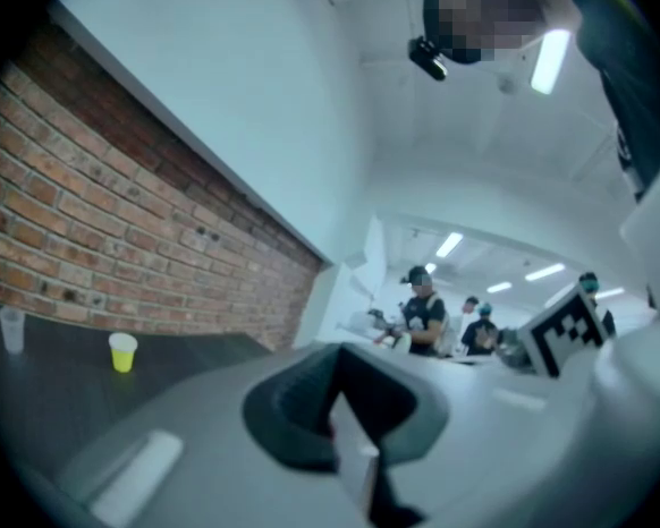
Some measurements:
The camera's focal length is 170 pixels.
What's the length of the vector from the spot at (195,356) to the spot at (441,189) in feet? Answer in a sentence.
=> The spot at (441,189) lies at a distance from the spot at (195,356) of about 7.4 ft.
What depth would a depth sensor at the camera report for the spot at (306,323) in feet? Answer in a sentence.
=> The spot at (306,323) sits 4.9 ft from the camera.
How far is the spot at (195,356) from me, looking through this camera in feet? Answer in a sentence.
=> The distance between the lens and the spot at (195,356) is 1.6 ft.
